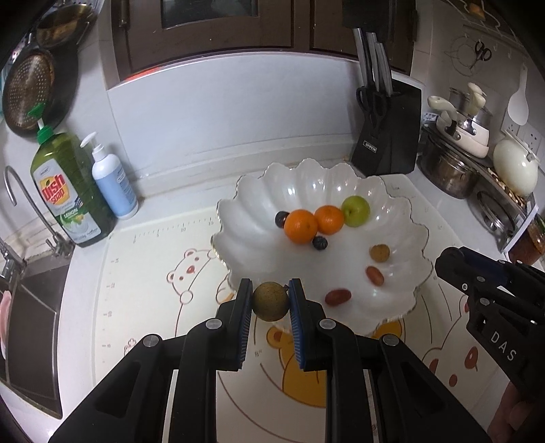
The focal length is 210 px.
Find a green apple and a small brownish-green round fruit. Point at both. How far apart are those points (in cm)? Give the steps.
Green apple: at (356, 211), depth: about 29.1 cm
Small brownish-green round fruit: at (269, 300), depth: about 10.4 cm
Gap across the image: about 14.4 cm
Depth gap = 29.1 - 10.4 = 18.7 cm
Straight-line distance = sqrt(gap across the image^2 + depth gap^2) = sqrt(14.4^2 + 18.7^2) = 23.6 cm
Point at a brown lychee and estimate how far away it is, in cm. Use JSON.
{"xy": [378, 254], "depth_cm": 26.1}
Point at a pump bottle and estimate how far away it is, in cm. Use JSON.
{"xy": [114, 184], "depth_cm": 28.9}
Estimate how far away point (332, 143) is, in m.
0.45
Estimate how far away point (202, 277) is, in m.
0.27
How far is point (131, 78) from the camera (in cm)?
24.1
